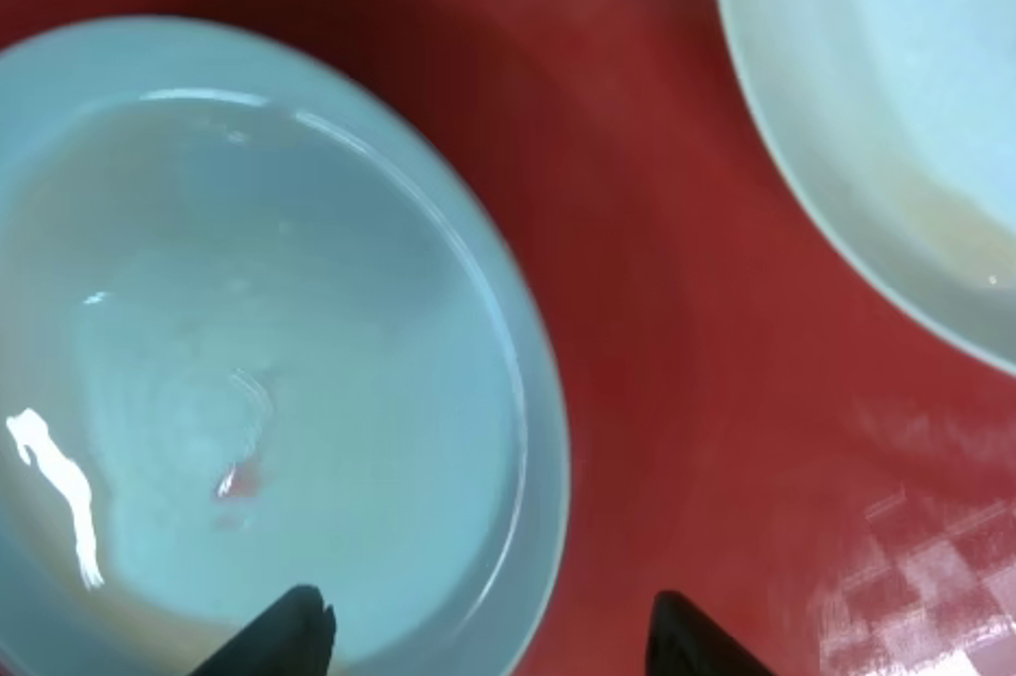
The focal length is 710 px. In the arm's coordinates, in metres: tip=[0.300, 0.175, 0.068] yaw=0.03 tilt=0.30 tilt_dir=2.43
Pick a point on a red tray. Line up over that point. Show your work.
Red tray: pixel (912, 517)
Going straight down, the gripper lands at: (550, 449)
Offset right in the image ≈ 0.078 m
Offset up in the image ≈ -0.009 m
Image right, in the arm's axes = (cos(yaw), sin(yaw)) = (cos(0.03), sin(0.03)) = (1.000, 0.030)
Image up, in the arm's axes = (-sin(yaw), cos(yaw)) = (-0.030, 1.000)
Move = offset right × image right + offset up × image up = 0.078 × (1.000, 0.030) + (-0.009) × (-0.030, 1.000) = (0.078, -0.007) m
New position = tip + move = (0.300, 0.175) + (0.078, -0.007) = (0.378, 0.168) m
Length of the move = √(0.078² + (-0.007)²) = 0.078 m
Already lined up (within 0.02 m)? 0.078 ≥ 0.02, so no
